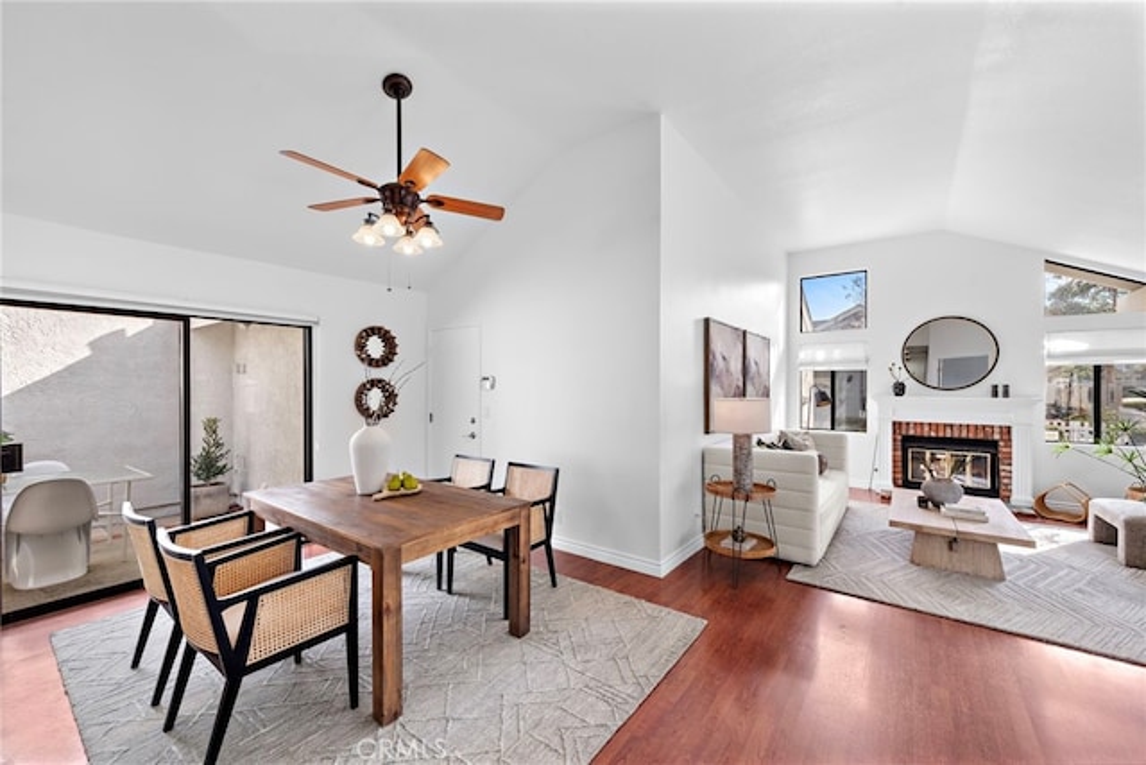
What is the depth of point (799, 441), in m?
4.55
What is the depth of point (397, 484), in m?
2.76
